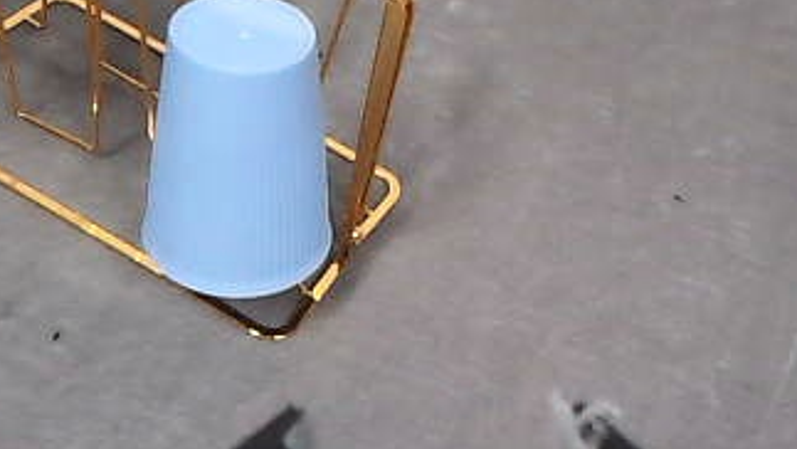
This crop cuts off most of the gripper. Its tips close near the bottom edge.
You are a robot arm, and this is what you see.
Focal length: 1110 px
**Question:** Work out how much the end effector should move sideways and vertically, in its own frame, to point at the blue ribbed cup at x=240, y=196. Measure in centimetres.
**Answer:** left by 8.4, down by 7.8

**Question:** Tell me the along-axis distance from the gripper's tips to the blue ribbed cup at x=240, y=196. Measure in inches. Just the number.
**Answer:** 11.7

